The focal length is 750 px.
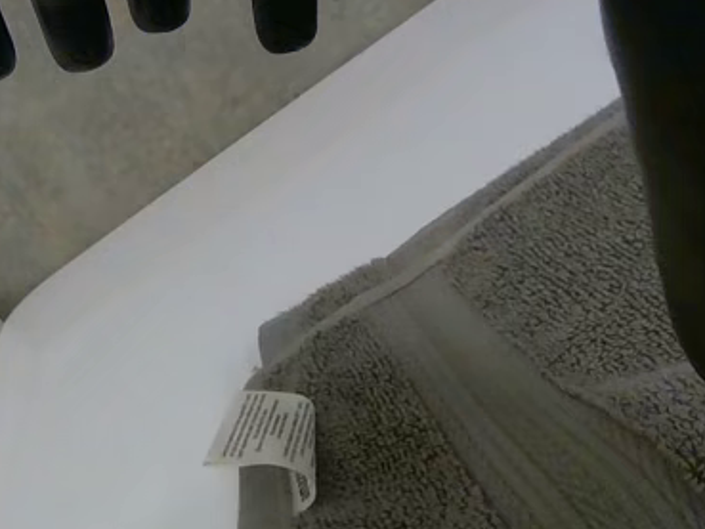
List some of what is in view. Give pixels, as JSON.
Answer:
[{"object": "white label", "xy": [268, 440]}, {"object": "cloth", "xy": [551, 457]}]

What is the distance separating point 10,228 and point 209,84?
216 millimetres

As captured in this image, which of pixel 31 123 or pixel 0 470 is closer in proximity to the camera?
pixel 0 470

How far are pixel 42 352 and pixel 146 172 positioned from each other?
199 millimetres

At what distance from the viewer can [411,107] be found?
0.49 m

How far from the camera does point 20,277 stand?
0.66 metres

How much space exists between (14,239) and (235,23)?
0.27 metres

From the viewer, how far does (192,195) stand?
1.997 ft

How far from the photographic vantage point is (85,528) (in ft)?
1.05

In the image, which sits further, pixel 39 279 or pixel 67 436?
pixel 39 279

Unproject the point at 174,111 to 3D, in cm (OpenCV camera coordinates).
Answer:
(-15.3, -13.2, 63.9)

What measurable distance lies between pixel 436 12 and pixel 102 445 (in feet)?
1.44

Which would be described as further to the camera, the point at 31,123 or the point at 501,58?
the point at 31,123

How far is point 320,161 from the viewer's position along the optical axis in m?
0.50

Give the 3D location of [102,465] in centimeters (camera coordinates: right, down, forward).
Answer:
(-12.1, 9.7, 35.2)

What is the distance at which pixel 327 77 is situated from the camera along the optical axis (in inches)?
25.89

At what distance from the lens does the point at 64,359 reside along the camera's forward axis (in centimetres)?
48.4

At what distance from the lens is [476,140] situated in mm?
402
